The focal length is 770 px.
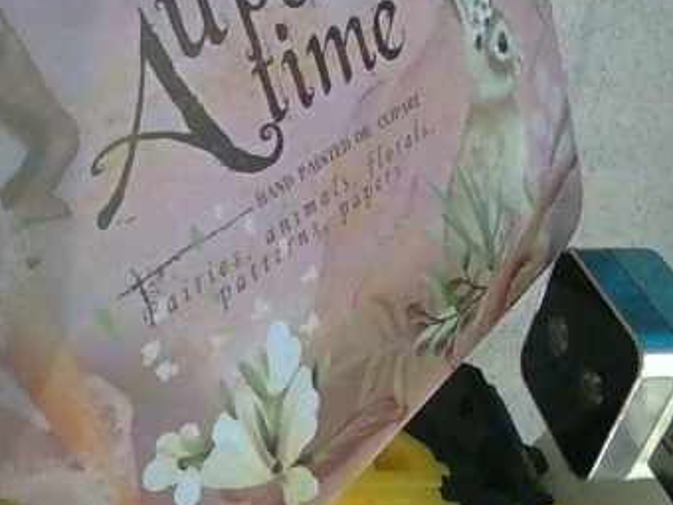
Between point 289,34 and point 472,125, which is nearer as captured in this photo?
point 289,34

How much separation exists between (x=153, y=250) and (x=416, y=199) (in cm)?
5.8

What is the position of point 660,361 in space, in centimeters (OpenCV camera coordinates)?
(6.4, 2.2, 15.9)

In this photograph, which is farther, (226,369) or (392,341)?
(392,341)

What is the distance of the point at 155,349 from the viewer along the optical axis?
105 millimetres

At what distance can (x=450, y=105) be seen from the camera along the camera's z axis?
151mm

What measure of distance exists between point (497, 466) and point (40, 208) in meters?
0.15

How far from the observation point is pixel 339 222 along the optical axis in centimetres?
13.1

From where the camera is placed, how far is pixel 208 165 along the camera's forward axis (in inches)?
4.32

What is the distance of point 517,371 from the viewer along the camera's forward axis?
1.223 ft

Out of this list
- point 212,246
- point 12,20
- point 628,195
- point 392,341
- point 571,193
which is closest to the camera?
point 12,20

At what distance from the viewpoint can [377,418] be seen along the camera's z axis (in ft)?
0.47

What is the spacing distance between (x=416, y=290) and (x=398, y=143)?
28 millimetres

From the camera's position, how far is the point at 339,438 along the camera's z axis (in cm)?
13.7

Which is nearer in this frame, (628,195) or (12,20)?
(12,20)

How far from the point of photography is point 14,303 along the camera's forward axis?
89 millimetres

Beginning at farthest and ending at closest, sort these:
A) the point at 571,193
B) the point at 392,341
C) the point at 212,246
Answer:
the point at 571,193
the point at 392,341
the point at 212,246

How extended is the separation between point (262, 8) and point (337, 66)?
0.70 inches

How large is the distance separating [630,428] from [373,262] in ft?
0.23

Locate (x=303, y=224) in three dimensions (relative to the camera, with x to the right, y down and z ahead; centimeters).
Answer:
(-0.5, -0.4, 12.5)

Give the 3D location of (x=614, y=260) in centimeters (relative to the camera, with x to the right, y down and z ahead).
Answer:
(6.3, 0.2, 18.2)

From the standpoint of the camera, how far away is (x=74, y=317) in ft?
0.31
